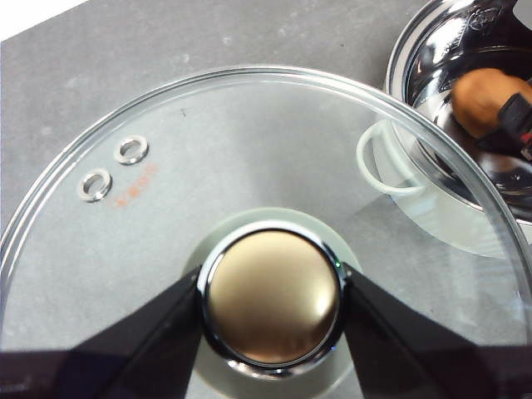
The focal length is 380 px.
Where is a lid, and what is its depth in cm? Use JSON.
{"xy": [125, 212], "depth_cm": 44.8}
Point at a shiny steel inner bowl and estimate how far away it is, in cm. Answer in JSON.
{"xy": [453, 37], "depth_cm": 37.1}
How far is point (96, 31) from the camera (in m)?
0.638
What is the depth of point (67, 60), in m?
0.631
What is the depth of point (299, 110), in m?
0.427
